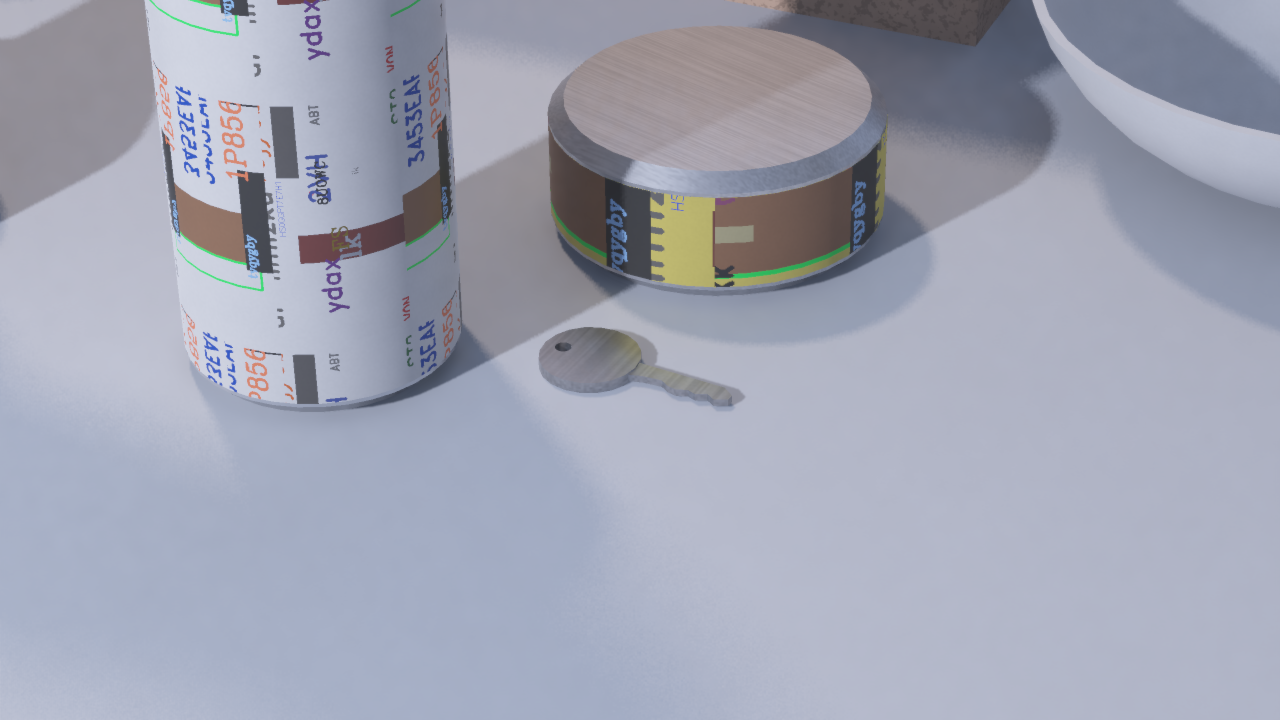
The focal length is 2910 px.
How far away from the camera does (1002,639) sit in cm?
59.9

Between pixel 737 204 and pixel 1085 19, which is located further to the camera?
pixel 1085 19

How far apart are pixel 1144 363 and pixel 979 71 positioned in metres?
0.151

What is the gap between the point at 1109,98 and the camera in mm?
718

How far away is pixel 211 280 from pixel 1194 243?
0.248m

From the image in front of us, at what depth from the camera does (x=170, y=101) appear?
638 mm

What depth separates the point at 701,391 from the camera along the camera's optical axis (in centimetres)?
67.3

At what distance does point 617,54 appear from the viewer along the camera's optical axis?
744 mm

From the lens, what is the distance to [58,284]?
72.0 centimetres

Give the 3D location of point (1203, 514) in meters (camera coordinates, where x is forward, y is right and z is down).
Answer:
(0.634, 0.123, 0.034)

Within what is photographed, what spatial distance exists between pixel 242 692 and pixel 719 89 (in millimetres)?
219

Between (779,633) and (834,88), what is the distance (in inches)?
7.02

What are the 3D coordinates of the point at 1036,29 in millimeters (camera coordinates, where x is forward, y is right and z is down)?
(831, 113, -94)

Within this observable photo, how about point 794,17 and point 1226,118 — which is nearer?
point 1226,118

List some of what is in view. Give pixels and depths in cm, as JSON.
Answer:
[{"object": "can", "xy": [717, 159], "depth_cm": 69.8}]

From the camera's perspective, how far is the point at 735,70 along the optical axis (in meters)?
0.736

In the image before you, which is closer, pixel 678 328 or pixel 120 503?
pixel 120 503

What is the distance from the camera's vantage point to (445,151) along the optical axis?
0.658 m
